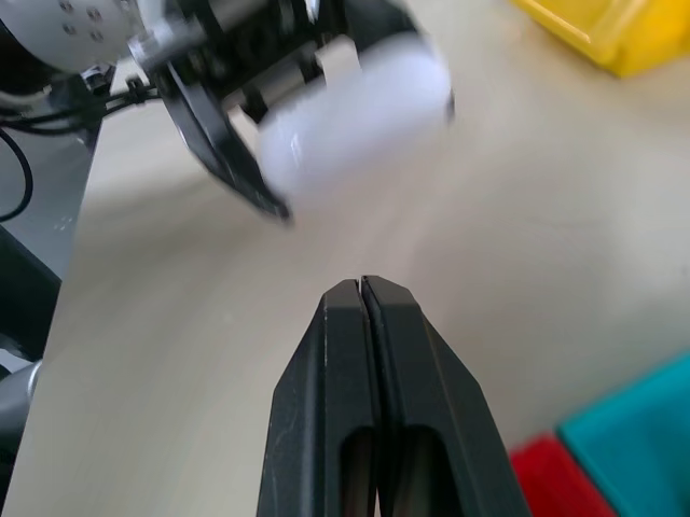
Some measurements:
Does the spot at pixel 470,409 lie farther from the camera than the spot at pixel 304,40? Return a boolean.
False
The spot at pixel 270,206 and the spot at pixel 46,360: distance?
16.3 cm
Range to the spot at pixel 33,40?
20.2 cm
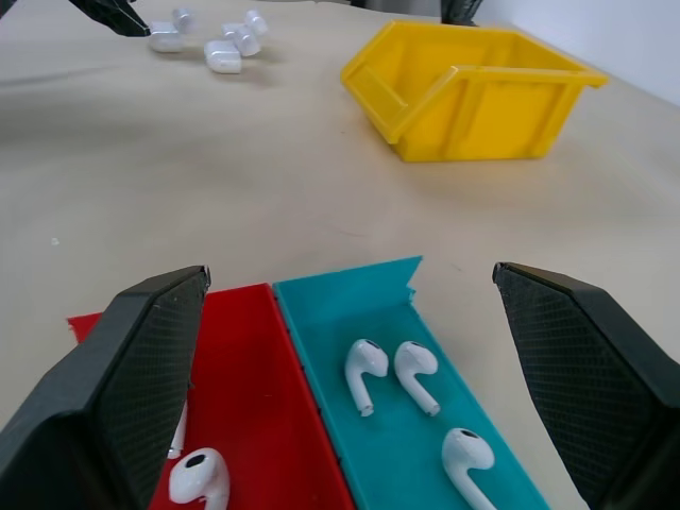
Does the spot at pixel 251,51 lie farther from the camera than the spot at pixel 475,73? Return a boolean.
True
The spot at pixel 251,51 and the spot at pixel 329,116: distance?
12.4 cm
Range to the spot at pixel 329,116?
38.7 cm
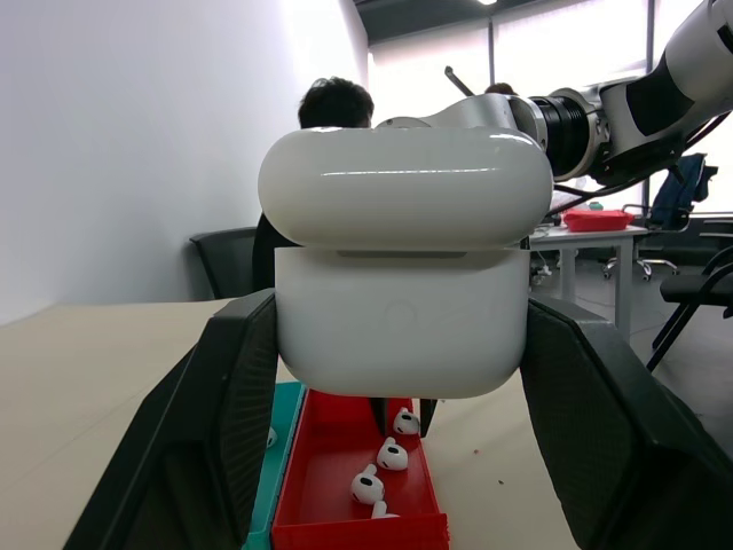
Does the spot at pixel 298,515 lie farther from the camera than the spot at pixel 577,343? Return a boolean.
True
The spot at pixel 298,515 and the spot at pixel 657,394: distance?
25.0 cm
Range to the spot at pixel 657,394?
6.1 cm
